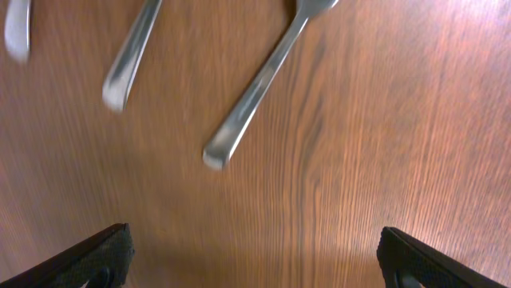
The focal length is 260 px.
What's the forward offset of the slim utensil at (x=116, y=86) from the fingertips along the tool axis (mm)? Return JSON.
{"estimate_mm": 118}
sideways move needed to align with the slim utensil at (x=116, y=86) (mm)? Return JSON. Use signs: + is right.
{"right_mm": -102}
Distance from the end of the fingers to the spoon at (x=220, y=147), please. In mm, please. Return JSON.
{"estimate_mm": 108}
The slim utensil at (x=116, y=86): does the gripper go up or down in its camera picture to point straight at it? Return JSON.
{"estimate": "up"}
